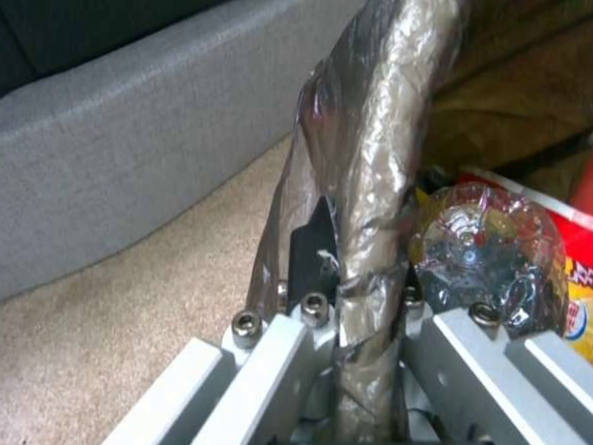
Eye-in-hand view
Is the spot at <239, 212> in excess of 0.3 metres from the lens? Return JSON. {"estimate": true}
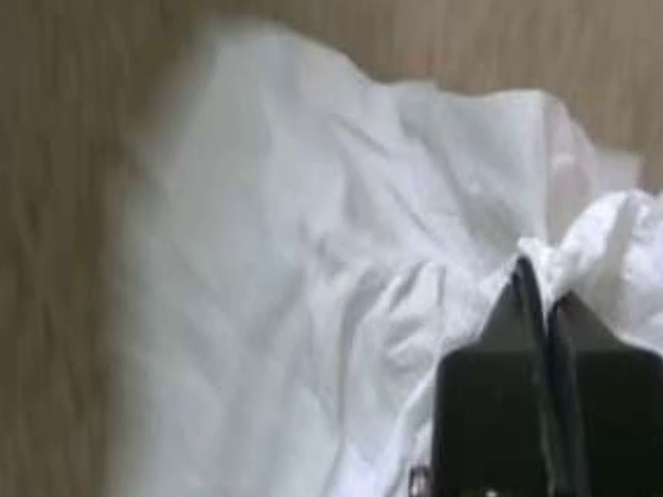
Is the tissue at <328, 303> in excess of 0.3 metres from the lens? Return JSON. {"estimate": false}
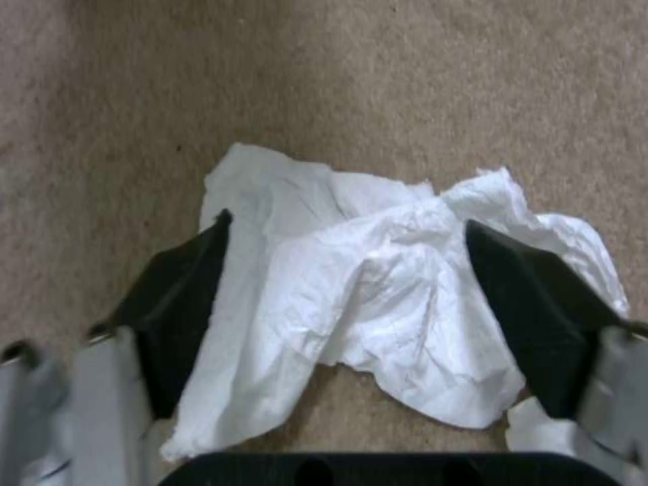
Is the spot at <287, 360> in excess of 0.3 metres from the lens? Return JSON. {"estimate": false}
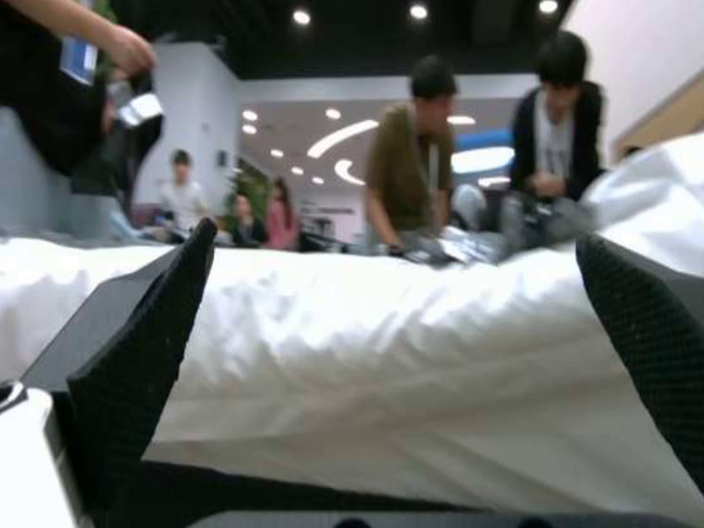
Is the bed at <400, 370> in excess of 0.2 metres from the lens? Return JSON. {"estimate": true}
